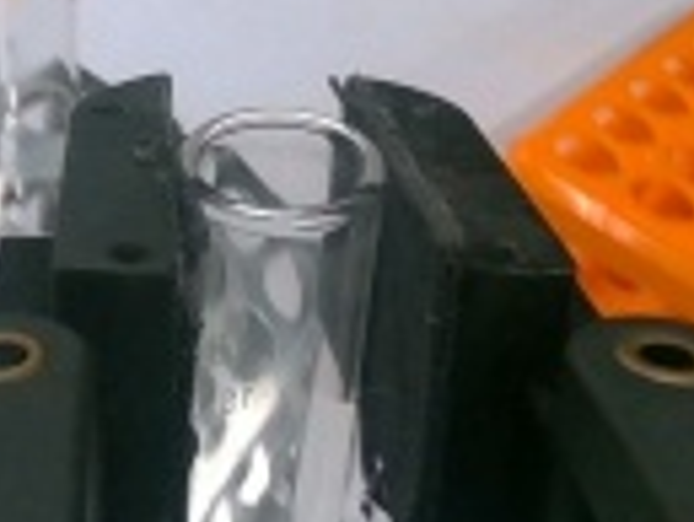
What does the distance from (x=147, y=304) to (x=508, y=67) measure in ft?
1.260

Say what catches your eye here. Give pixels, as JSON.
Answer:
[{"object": "clear glass tube", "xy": [266, 406]}]

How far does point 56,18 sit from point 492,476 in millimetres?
170

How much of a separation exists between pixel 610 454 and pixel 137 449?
1.24 inches

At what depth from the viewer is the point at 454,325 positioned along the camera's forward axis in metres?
0.083

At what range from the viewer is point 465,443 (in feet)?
0.280

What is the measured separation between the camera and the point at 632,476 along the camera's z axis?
2.70 inches

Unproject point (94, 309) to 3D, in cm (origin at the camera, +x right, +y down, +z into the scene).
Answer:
(-1.7, 0.3, 7.9)

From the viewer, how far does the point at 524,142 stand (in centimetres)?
32.4

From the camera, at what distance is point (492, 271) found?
0.270 feet

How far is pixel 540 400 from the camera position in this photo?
3.31 inches

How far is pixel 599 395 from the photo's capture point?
7.4cm

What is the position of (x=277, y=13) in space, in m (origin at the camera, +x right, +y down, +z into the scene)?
(-0.027, -0.095, 0.443)

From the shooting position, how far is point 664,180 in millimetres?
326
